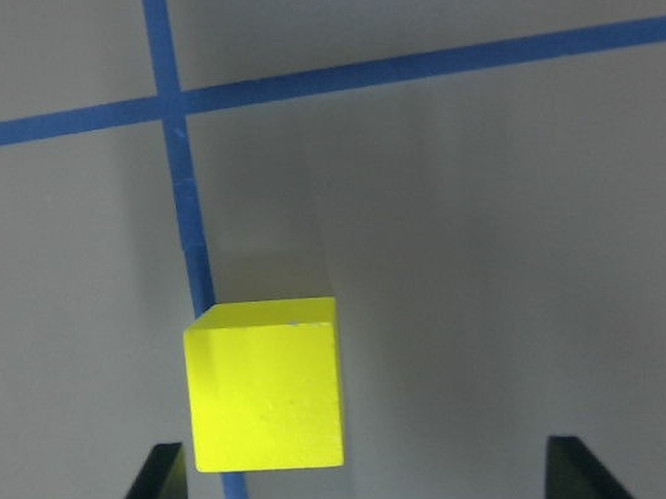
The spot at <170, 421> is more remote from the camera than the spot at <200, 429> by 5.7 cm.
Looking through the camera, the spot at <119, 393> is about 25.0 cm away.
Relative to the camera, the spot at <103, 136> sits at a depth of 24.0 cm.
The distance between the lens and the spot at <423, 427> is 24.9 cm.
